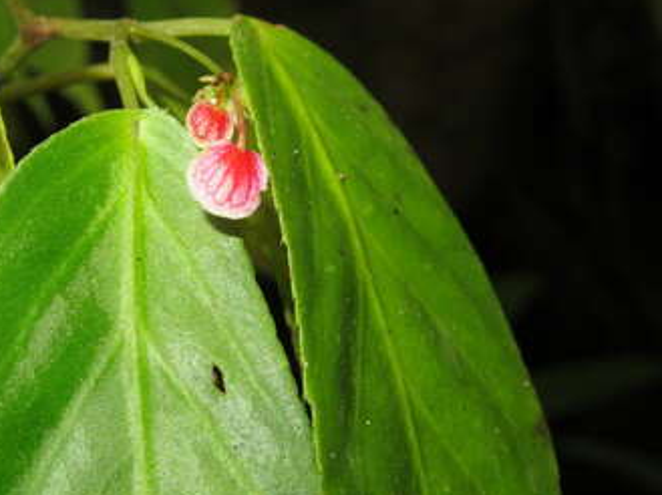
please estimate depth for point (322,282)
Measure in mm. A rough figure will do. Seen from the camera, point (322,282) lies at a depth of 183mm.
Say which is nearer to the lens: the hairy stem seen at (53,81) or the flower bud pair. Comparing the hairy stem seen at (53,81) and the flower bud pair, the smaller distance from the camera belongs to the flower bud pair.
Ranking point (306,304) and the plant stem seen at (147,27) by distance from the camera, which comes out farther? Checking point (306,304) against the plant stem seen at (147,27), the farther from the camera turns out to be the plant stem seen at (147,27).
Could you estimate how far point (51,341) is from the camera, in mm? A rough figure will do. Point (51,341) is at a depth of 179mm.
